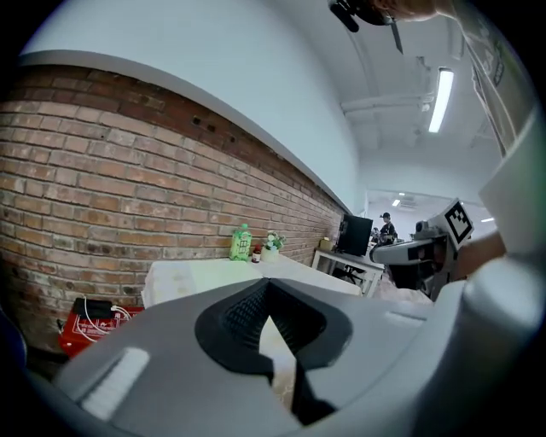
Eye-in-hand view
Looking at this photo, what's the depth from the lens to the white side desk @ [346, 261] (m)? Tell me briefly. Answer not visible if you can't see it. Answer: Roughly 1.257 meters from the viewpoint.
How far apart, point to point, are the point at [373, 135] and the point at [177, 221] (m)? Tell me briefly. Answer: Straight line: 3.507 meters.
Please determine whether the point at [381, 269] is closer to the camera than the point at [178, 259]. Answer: no
